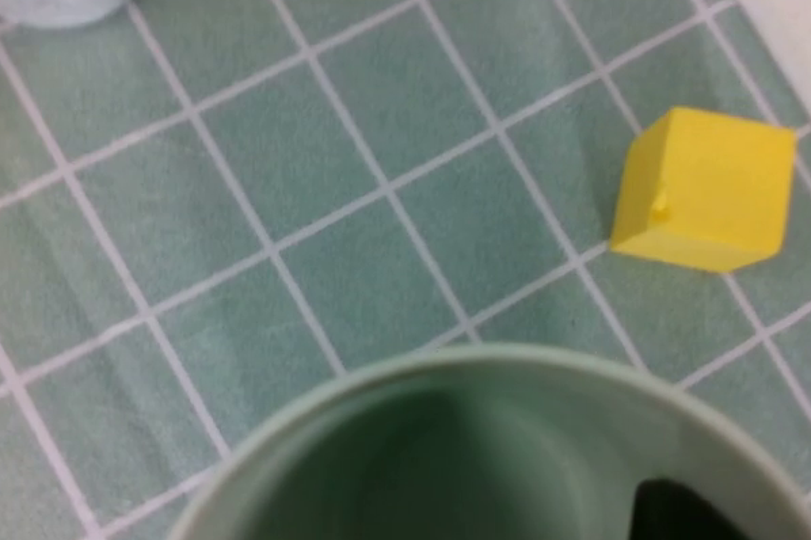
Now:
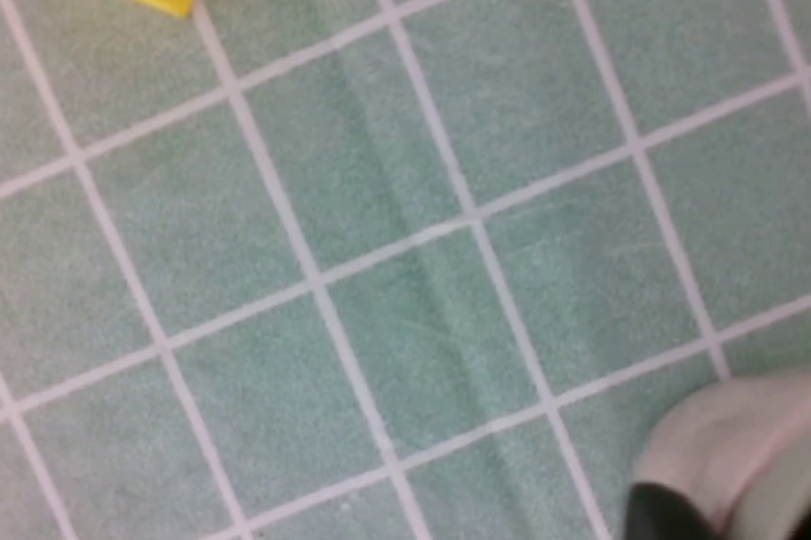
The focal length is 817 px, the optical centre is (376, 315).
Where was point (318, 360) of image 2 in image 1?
[21, 450]
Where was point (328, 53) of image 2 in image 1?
[16, 202]
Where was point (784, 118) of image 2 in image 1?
[377, 220]
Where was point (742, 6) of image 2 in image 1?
[333, 145]
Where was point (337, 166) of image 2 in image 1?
[29, 286]
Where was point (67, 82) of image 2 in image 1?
out of view
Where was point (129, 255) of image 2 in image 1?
out of view
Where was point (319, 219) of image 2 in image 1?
[16, 330]
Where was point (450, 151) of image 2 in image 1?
[124, 266]
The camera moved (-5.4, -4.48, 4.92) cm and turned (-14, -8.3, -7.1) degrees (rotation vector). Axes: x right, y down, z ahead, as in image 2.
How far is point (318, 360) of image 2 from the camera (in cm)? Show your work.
Same point in image 1: (21, 450)
Lens distortion: small
Without the rotation = (21, 450) rotated by (14, 8.3, 7.1) degrees = (155, 212)
Disparity in x = 155 - 318 = -163 px
Pixels from centre = 155 - 376 = -221 px
Depth = (focal length * move right - pixels from centre * move ahead) / disparity = (817 * (-5.4) - (-221) * 4.92) / (-163) = (-4411.8 - (-1087.32)) / (-163) = -3324.48 / (-163) = 20.4 cm
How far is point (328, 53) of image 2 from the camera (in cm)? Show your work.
Same point in image 1: (16, 202)
Lens distortion: small
Without the rotation = (16, 202) rotated by (14, 8.3, 7.1) degrees = (159, -40)
Disparity in x = 159 - 328 = -169 px
Pixels from centre = 159 - 376 = -217 px
Depth = (focal length * move right - pixels from centre * move ahead) / disparity = (817 * (-5.4) - (-217) * 4.92) / (-169) = (-4411.8 - (-1067.64)) / (-169) = -3344.16 / (-169) = 19.8 cm
